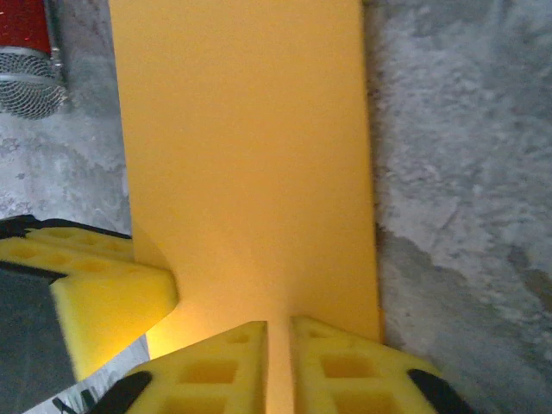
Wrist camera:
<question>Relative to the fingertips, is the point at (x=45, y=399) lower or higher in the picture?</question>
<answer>Lower.</answer>
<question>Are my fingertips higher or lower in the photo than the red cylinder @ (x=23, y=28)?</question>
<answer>Lower.</answer>
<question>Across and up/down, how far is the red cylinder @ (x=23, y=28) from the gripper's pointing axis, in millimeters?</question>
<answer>Left: 180mm, up: 86mm.</answer>
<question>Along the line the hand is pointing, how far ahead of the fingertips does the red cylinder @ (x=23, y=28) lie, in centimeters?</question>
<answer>20.0cm.</answer>
